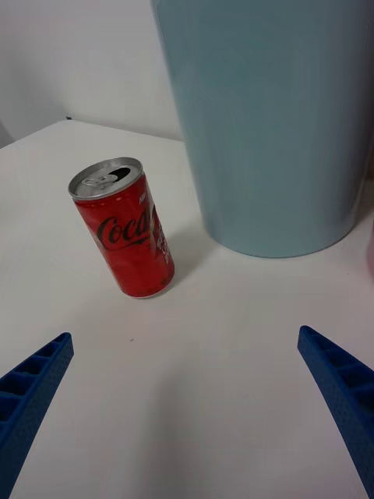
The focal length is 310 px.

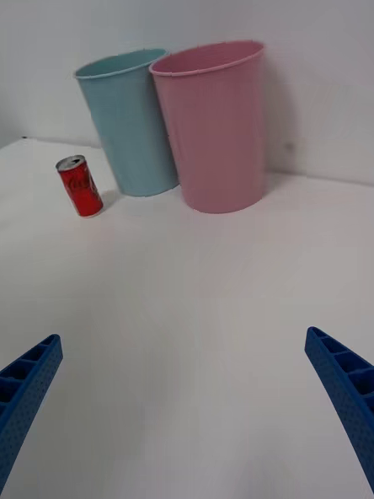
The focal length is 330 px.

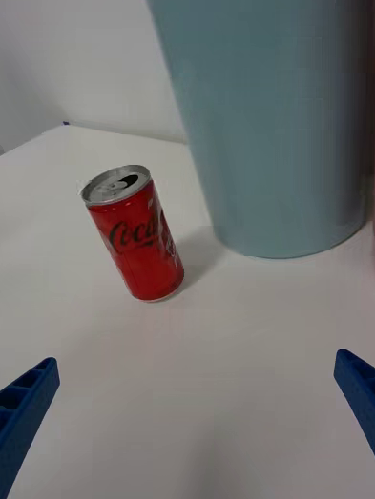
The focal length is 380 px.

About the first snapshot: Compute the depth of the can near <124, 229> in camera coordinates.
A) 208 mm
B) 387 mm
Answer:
A
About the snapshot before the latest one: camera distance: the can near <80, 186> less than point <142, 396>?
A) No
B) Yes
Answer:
A
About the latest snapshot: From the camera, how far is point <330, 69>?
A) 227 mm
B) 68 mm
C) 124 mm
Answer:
A
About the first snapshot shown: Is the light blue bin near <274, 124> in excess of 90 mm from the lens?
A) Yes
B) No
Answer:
A
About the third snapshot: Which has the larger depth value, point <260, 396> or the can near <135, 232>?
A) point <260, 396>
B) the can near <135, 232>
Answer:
B
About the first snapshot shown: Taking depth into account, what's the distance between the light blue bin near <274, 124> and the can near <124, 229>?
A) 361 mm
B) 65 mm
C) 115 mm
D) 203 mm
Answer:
C
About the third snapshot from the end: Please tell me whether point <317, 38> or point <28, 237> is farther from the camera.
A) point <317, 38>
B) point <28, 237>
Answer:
B
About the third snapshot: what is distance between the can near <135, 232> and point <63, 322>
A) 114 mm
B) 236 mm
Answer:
A
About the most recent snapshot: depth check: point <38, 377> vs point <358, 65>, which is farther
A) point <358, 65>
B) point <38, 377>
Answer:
A
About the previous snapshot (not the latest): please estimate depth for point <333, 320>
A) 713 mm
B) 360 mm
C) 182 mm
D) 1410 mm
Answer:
B
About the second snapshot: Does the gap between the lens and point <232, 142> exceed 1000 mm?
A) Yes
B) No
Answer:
B
